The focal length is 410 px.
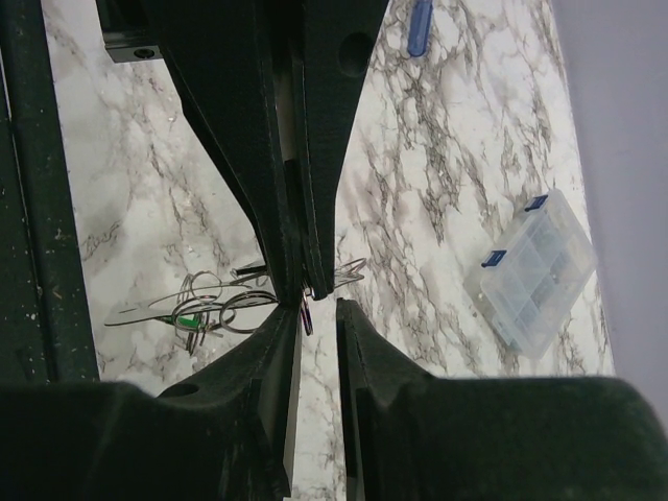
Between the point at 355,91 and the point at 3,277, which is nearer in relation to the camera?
the point at 355,91

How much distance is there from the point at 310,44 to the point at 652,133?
68.7cm

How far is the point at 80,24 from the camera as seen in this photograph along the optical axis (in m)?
0.340

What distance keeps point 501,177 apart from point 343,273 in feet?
0.942

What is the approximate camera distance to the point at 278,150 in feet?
0.328

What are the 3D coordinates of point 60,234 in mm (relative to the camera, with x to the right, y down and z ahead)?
(-222, -15, 324)

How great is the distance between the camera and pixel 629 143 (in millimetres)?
605

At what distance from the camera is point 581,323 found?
62.8 centimetres

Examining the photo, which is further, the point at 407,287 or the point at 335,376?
the point at 407,287

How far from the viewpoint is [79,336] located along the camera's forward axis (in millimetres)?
323

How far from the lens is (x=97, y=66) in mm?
343

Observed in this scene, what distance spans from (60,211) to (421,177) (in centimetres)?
37.3

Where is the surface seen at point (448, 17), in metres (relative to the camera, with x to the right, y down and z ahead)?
(0.149, -0.317, 0.544)

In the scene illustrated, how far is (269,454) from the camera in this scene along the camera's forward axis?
0.310 feet

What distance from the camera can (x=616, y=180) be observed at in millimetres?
629

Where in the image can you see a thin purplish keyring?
(306, 316)

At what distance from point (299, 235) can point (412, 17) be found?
49.5 centimetres

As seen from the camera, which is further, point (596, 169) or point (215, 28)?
point (596, 169)
